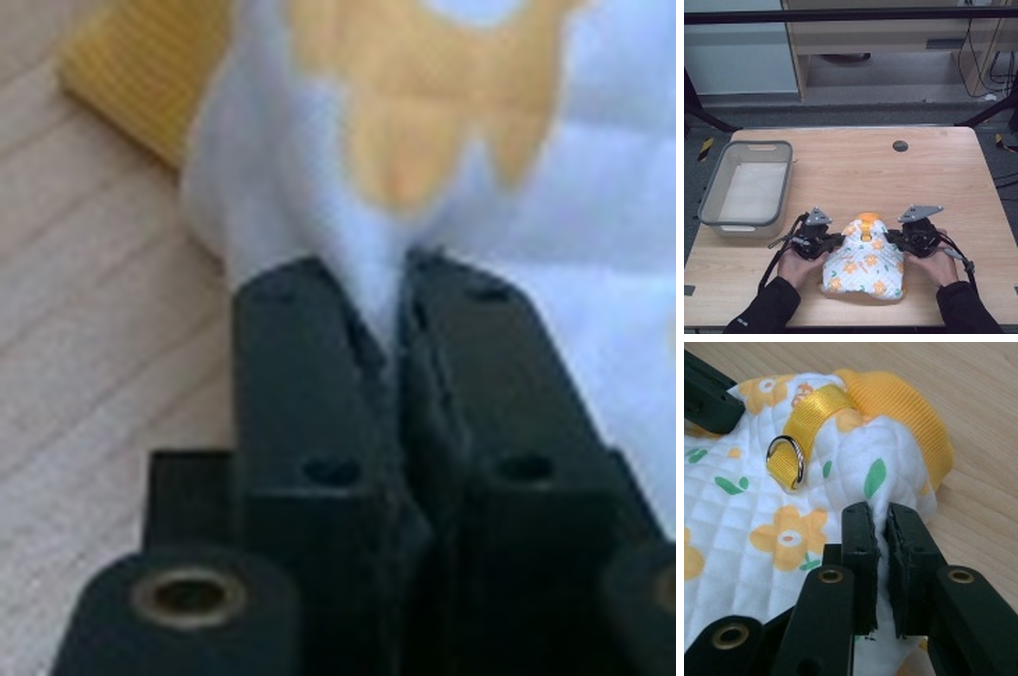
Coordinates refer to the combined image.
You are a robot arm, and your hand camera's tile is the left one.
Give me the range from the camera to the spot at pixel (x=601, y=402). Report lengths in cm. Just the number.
10.0
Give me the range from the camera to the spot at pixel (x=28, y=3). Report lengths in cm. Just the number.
15.7
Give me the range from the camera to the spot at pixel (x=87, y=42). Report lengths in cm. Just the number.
14.8
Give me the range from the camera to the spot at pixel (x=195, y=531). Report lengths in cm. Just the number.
8.2
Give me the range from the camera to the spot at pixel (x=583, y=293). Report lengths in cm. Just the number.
10.3
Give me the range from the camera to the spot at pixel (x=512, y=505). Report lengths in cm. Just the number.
7.4
